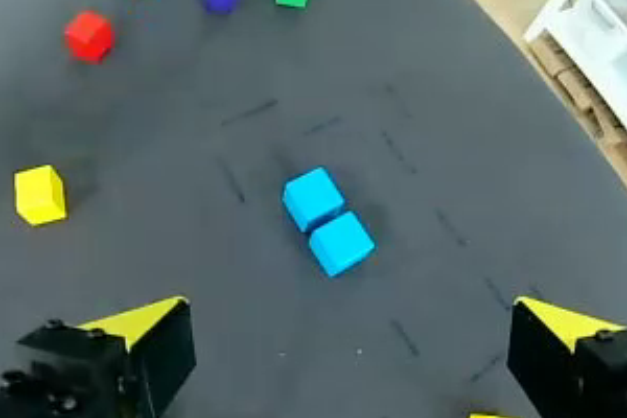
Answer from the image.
estimated width of the blue cube at [314, 197]: 3.6 cm
